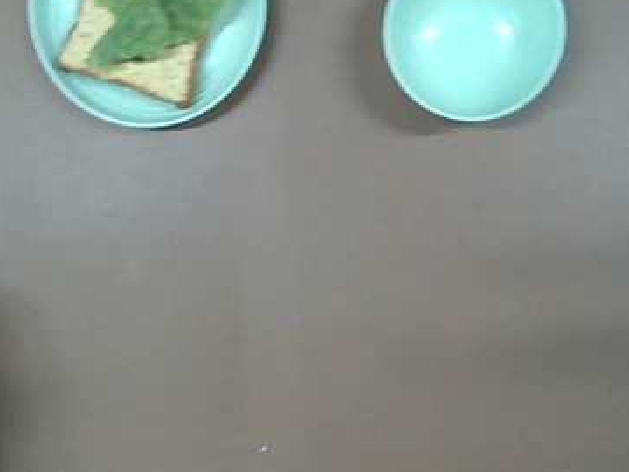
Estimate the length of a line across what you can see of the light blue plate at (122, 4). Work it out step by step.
True size ≈ 19.9 cm
Edge pixels: (28, 4), (266, 4)
Size in pixels = 266 - 28 = 238 px
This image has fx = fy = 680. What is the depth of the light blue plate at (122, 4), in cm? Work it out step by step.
Distance = focal length * true size / size in pixels = 680 * 19.9 / 238 = 56.9 cm
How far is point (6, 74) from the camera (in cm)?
59.3
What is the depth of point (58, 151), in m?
0.597
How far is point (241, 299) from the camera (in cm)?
59.9
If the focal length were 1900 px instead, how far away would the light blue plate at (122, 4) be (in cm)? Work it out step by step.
Distance = focal length * true size / size in pixels = 1900 * 19.9 / 238 = 158.9 cm
